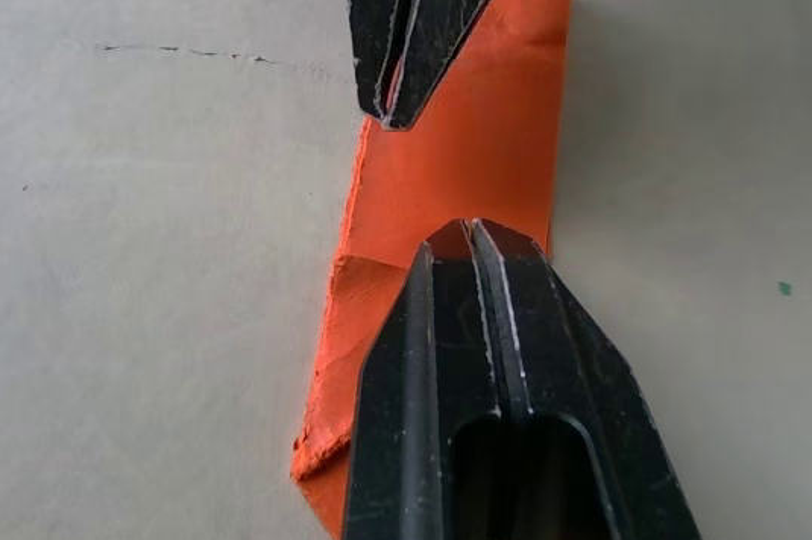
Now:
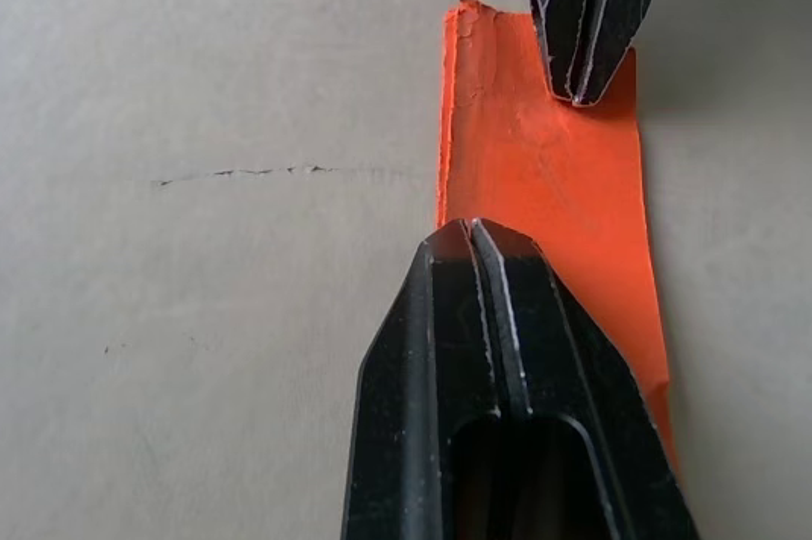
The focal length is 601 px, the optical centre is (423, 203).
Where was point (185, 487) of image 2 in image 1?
[85, 320]
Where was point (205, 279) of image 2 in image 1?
[135, 139]
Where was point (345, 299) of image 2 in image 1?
[268, 177]
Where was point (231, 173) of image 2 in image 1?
[176, 50]
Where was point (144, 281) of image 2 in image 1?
[74, 132]
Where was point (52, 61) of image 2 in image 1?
out of view
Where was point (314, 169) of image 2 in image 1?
[258, 59]
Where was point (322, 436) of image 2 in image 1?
[226, 292]
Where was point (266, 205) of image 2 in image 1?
[206, 83]
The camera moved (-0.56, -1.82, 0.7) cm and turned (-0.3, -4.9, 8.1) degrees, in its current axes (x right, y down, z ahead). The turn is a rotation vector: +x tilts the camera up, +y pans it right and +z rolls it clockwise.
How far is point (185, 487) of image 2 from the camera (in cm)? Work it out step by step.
Same point in image 1: (85, 320)
Lens distortion: small
Corrected for the turn = (85, 320) rotated by (0.3, 4.9, -8.1) degrees = (168, 353)
Disparity in y = 353 - 487 = -134 px
Pixels from centre = 353 - 203 = 150 px
Depth = (focal length × move down - pixels from centre × move ahead) / disparity = (601 × (-1.82) - 150 × 0.7) / (-134) = (-1093.82 - 105) / (-134) = -1198.82 / (-134) = 8.9 cm
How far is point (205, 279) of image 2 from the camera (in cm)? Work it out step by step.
Same point in image 1: (135, 139)
Lens distortion: small
Corrected for the turn = (135, 139) rotated by (0.3, 4.9, -8.1) degrees = (190, 174)
Disparity in y = 174 - 279 = -105 px
Pixels from centre = 174 - 203 = -29 px
Depth = (focal length × move down - pixels from centre × move ahead) / disparity = (601 × (-1.82) - (-29) × 0.7) / (-105) = (-1093.82 - (-20.3)) / (-105) = -1073.52 / (-105) = 10.2 cm
